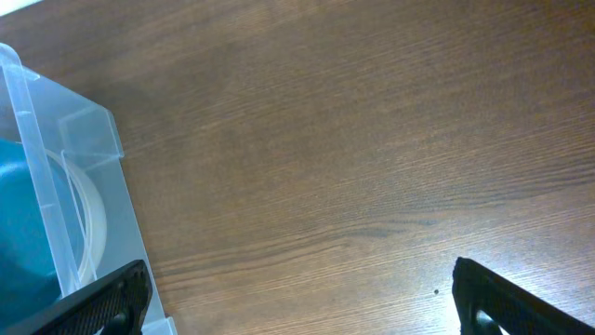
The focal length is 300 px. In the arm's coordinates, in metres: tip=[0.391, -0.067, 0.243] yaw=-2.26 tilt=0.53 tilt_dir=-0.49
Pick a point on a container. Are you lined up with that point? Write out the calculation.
Container: pixel (59, 127)
Going straight down, the gripper lands at: (321, 218)
Offset right in the image ≈ -0.256 m
Offset up in the image ≈ 0.092 m
Image right, in the arm's axes = (cos(yaw), sin(yaw)) = (cos(-2.26), sin(-2.26)) = (-0.636, -0.772)
Image up, in the arm's axes = (-sin(yaw), cos(yaw)) = (0.772, -0.636)
Move = offset right × image right + offset up × image up = -0.256 × (-0.636, -0.772) + 0.092 × (0.772, -0.636) = (0.234, 0.139) m
Goal = tip + move = (0.391, -0.067) + (0.234, 0.139) = (0.625, 0.072) m
Distance to move = √(0.234² + 0.139²) = 0.272 m
Lined up (within 0.02 m)? 0.272 ≥ 0.02, so no
